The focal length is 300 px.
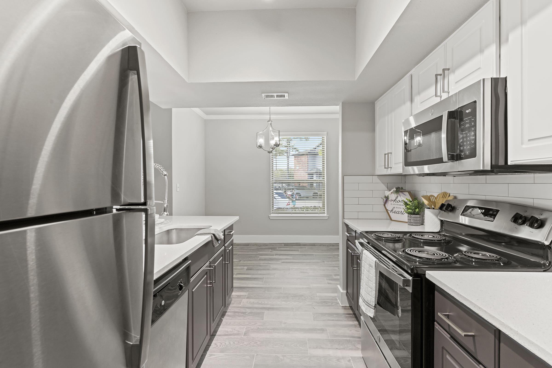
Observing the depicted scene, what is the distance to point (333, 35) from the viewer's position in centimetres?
246

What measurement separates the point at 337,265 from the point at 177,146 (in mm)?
2948

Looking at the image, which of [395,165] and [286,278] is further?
[286,278]

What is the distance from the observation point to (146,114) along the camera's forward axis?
776 mm

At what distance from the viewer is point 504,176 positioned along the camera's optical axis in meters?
1.79

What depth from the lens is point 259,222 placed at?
611 centimetres

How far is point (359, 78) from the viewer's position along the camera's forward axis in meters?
2.43

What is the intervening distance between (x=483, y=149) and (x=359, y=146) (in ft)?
6.23

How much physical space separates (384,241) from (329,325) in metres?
1.16

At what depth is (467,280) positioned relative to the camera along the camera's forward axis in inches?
47.1

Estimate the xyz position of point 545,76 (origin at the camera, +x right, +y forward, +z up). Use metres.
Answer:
(0.93, 1.04, 0.37)

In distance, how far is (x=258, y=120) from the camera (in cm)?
611

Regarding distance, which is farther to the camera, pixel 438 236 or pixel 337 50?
pixel 337 50

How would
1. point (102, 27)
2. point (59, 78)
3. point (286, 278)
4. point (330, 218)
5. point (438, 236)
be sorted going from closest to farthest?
point (59, 78), point (102, 27), point (438, 236), point (286, 278), point (330, 218)

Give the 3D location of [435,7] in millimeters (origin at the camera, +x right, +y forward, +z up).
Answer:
(777, 1462, 862)

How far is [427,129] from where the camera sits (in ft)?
6.10

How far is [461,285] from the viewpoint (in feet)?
3.74

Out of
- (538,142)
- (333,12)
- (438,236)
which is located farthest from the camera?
(333,12)

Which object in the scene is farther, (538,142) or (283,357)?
(283,357)

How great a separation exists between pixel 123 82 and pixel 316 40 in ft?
6.93

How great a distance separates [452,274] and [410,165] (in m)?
1.03

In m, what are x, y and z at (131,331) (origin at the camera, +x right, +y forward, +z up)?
(-0.36, 0.74, -0.37)

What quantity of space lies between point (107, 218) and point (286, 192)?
18.2 feet
